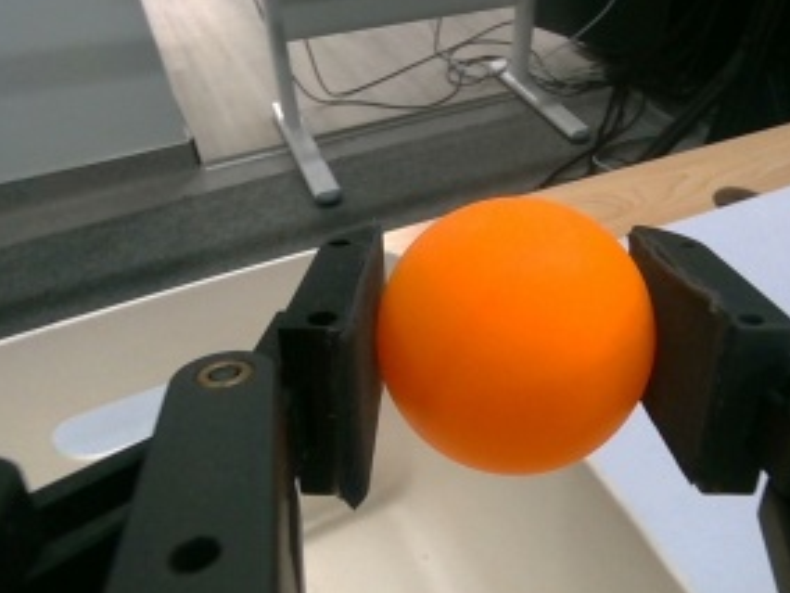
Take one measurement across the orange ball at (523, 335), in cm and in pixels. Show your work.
Real span ≈ 4.2 cm
Edge pixels: (379, 335), (652, 335)
Span in pixels = 652 − 379 = 273 px
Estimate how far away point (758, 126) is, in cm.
158.4
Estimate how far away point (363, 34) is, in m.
2.382
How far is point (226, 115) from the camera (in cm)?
190.8
